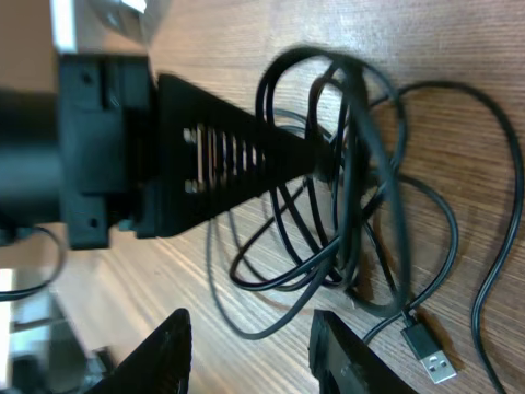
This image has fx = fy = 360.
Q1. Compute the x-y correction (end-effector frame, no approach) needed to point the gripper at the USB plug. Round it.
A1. 8 centimeters to the right, 7 centimeters down

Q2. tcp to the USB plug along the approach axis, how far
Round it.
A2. 6 centimeters

